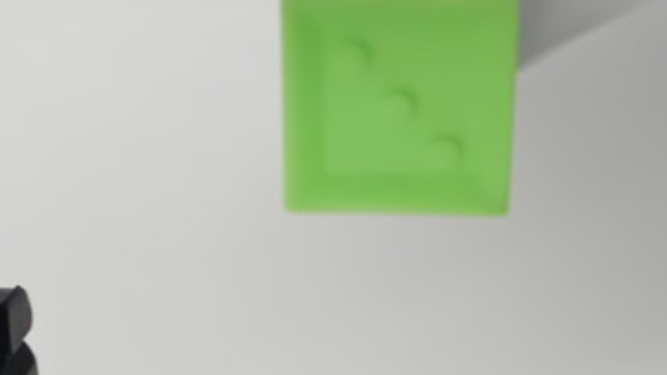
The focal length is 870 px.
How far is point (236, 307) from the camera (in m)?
0.33
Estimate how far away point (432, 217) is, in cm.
32.2
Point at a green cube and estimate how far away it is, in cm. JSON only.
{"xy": [401, 30], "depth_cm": 19.5}
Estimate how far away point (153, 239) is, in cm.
32.5
